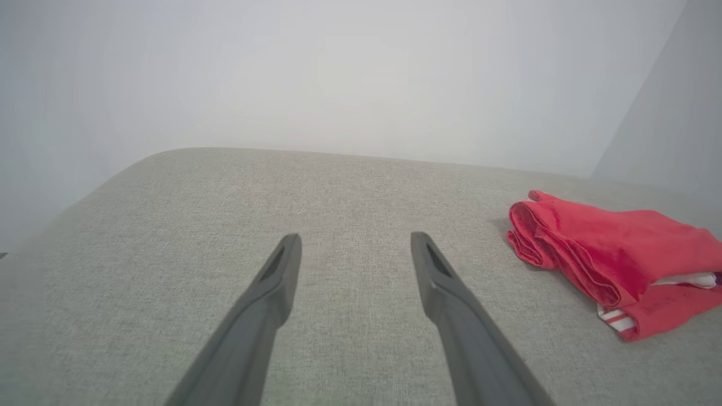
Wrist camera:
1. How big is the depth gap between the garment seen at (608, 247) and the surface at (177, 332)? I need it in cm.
4.7
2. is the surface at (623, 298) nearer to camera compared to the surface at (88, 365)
No
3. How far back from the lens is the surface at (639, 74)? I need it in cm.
59.8
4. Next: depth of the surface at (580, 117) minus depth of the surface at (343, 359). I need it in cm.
46.2
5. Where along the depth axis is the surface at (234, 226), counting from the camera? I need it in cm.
28.7
